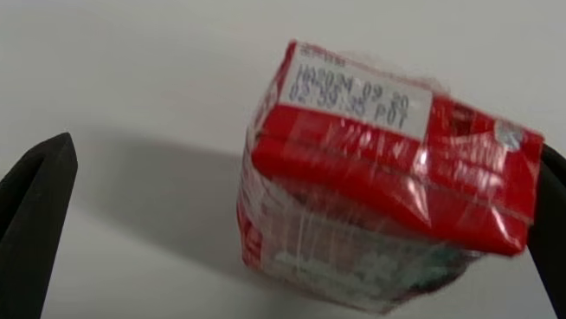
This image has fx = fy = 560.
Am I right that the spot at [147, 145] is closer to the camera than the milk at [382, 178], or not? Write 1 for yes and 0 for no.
0
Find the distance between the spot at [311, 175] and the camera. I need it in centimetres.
9.4 cm from the camera.
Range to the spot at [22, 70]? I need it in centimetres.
19.7 cm, roughly.
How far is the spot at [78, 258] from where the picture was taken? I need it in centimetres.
Looks like 17.7 cm.
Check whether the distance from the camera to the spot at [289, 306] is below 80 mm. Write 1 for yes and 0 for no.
0
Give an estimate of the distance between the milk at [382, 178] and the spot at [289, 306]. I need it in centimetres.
About 9.2 cm apart.
